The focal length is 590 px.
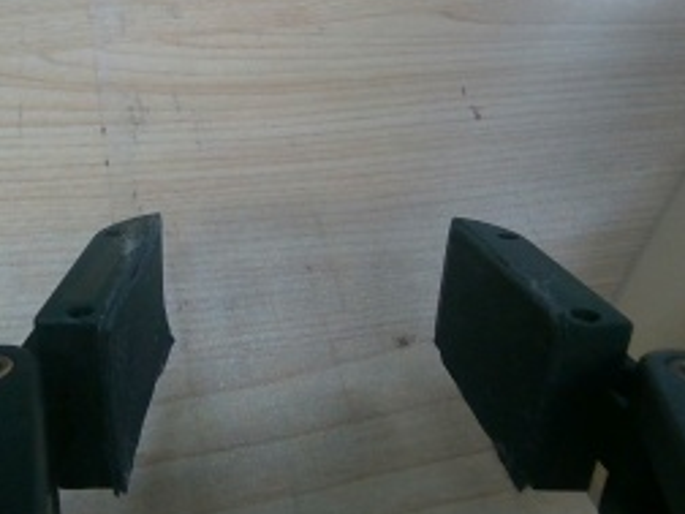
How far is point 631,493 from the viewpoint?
7.5 centimetres

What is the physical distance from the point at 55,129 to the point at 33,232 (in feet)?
0.103

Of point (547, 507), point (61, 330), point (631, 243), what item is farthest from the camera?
point (631, 243)

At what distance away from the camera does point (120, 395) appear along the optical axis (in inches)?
2.95

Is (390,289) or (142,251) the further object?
(390,289)

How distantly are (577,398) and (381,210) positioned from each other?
7.8cm

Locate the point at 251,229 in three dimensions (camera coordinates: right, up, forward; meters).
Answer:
(-0.022, 0.007, 0.142)

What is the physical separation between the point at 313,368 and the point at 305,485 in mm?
24

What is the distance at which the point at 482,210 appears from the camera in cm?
15.5

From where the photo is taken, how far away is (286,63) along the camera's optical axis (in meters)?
0.168

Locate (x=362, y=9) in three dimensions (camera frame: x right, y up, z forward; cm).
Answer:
(0.6, 7.6, 18.3)

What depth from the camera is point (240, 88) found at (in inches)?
6.35

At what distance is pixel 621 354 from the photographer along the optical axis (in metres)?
0.079

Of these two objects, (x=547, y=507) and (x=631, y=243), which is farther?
(x=631, y=243)

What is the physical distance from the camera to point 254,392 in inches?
4.88

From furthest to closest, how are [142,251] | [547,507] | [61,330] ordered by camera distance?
1. [547,507]
2. [142,251]
3. [61,330]

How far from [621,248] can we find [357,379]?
76 millimetres

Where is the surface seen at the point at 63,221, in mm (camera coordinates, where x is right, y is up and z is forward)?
(-67, 8, 134)

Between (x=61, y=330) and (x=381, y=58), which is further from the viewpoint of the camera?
(x=381, y=58)

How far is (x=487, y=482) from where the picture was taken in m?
0.124

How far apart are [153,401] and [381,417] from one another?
0.048 m

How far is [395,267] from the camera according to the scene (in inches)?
5.66

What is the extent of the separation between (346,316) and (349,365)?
0.037 ft
